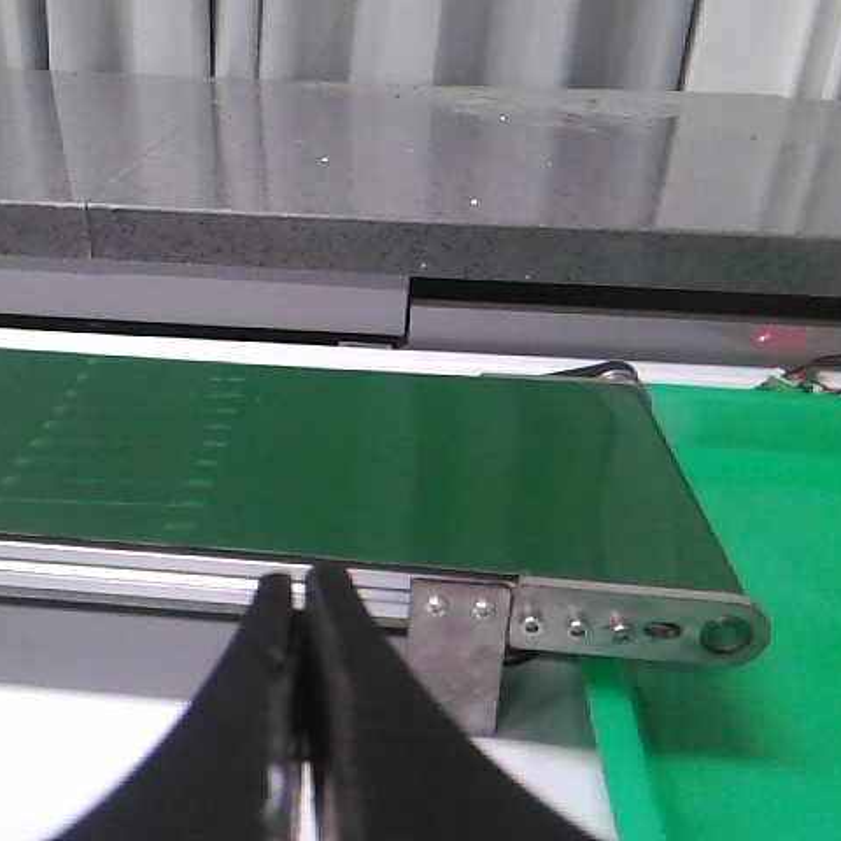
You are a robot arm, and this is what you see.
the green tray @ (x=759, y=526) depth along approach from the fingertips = 0.28m
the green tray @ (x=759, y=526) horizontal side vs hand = Right
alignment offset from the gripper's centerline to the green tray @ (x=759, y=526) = Right by 0.23m and down by 0.14m
